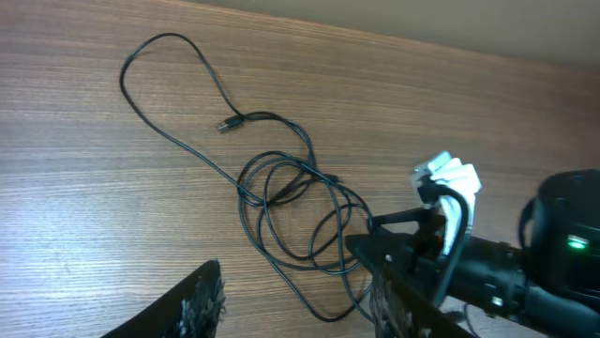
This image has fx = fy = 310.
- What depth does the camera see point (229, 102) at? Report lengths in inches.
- About 15.0 in
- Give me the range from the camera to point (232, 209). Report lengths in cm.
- About 34.0 cm
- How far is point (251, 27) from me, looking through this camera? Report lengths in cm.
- About 43.2 cm
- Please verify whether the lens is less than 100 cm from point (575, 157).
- Yes
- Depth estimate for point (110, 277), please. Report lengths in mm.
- About 289 mm
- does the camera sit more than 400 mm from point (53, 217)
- No
